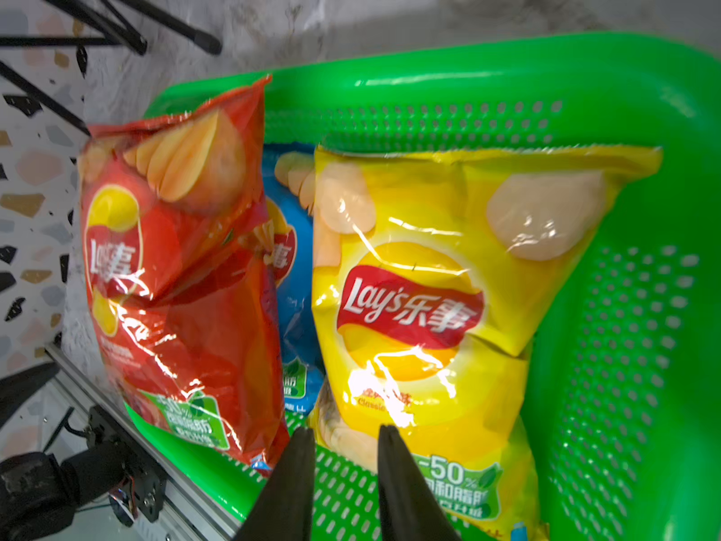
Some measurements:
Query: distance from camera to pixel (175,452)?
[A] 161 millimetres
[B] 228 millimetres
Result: B
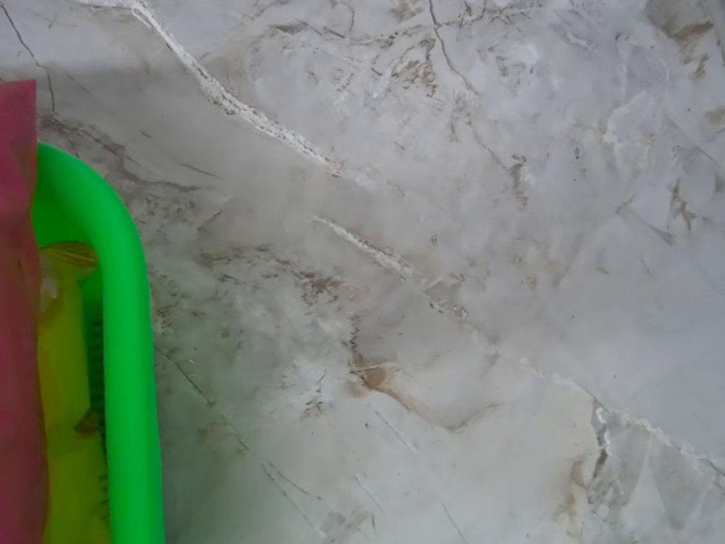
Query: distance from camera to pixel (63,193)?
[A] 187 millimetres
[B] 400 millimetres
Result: A
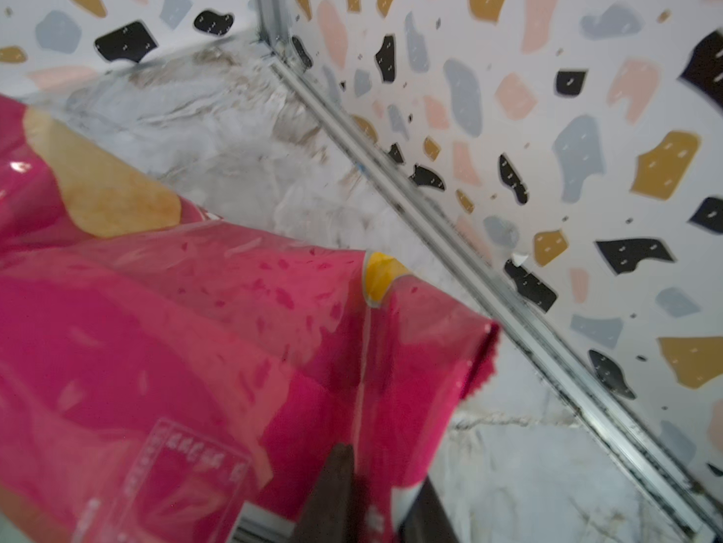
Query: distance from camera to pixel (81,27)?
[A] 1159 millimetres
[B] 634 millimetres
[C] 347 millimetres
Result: C
